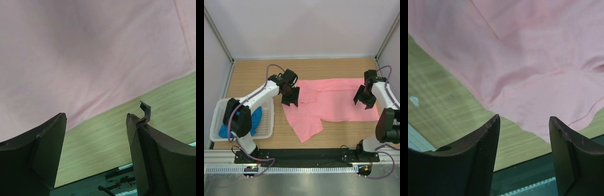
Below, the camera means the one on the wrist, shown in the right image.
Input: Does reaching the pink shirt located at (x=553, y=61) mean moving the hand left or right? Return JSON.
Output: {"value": "right"}
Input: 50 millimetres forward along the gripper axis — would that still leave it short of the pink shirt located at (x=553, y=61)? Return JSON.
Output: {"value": true}
